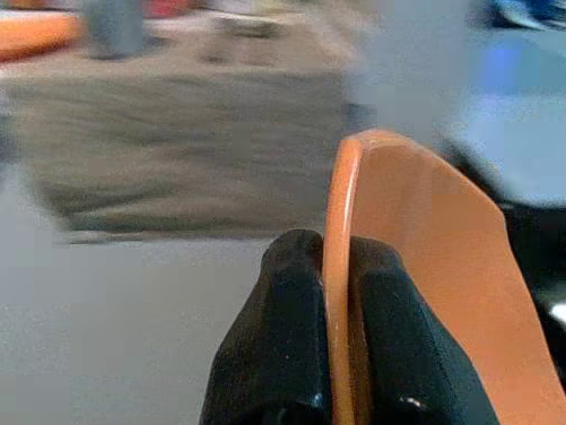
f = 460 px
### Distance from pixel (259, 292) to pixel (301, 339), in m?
Around 0.014 metres.

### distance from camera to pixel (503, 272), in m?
Around 0.190 metres.

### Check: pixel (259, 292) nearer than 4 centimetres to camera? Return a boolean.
False

